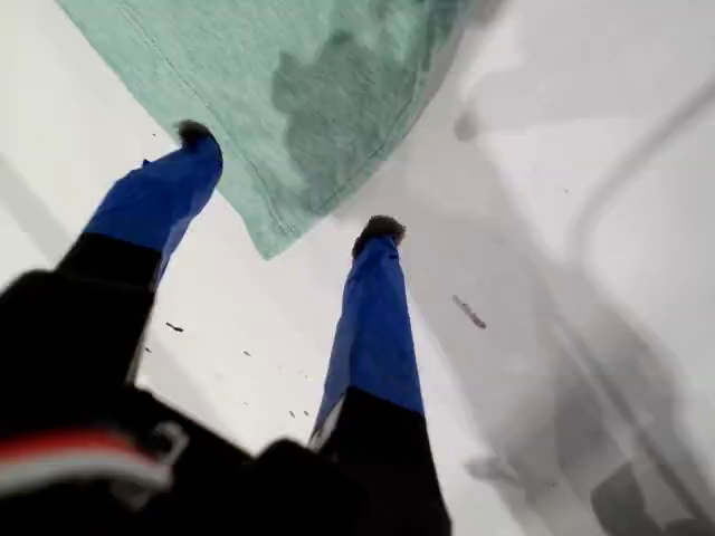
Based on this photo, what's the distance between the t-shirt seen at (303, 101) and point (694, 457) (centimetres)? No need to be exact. about 18cm
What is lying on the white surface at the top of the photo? a piece of cloth
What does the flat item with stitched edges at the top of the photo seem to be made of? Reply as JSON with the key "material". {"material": "fabric"}
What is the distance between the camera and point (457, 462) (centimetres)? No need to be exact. about 23cm
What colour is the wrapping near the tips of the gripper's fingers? blue
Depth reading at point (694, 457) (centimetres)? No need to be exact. about 18cm
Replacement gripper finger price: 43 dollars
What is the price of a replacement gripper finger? 43 dollars
